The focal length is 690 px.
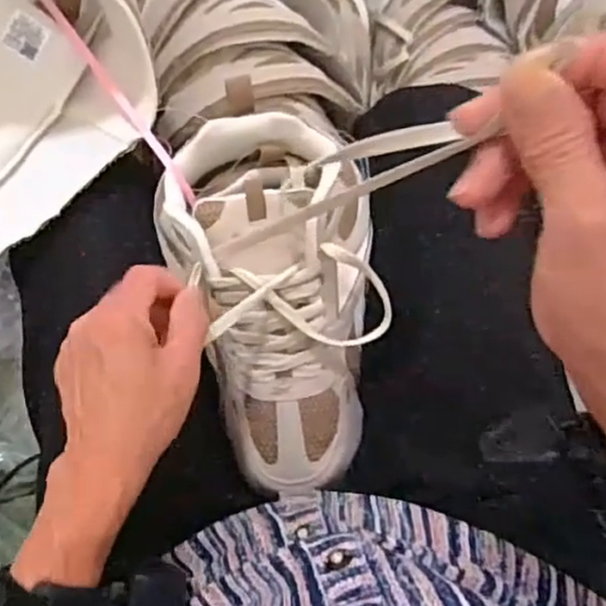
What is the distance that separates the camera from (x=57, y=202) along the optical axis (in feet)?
1.42

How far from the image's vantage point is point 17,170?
0.45m

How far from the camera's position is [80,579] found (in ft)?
1.04

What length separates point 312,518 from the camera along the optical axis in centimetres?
38.0

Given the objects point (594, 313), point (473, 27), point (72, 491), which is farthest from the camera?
point (473, 27)

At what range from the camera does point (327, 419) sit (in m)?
0.45

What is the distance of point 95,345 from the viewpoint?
0.33 m

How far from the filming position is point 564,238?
0.743 ft

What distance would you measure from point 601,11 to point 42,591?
660mm

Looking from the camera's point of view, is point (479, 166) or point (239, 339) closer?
point (479, 166)

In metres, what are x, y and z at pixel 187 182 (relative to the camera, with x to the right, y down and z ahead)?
(-0.077, -0.078, 0.443)

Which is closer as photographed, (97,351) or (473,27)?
(97,351)

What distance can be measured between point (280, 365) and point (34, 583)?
0.20 meters

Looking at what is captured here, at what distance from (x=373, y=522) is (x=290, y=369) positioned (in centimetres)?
10.6

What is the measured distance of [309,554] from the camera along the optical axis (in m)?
0.33

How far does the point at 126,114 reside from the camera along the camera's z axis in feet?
1.44

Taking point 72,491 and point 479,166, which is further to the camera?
point 72,491

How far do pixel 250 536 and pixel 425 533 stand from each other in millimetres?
94

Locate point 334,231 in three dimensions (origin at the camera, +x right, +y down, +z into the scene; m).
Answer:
(0.015, -0.042, 0.421)

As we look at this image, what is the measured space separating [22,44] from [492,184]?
0.34 metres

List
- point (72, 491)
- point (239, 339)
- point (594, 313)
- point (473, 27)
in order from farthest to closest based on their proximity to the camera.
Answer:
point (473, 27), point (239, 339), point (72, 491), point (594, 313)

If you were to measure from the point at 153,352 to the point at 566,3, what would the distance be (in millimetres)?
553

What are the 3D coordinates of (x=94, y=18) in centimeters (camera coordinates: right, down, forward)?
(-14.9, -20.2, 47.4)
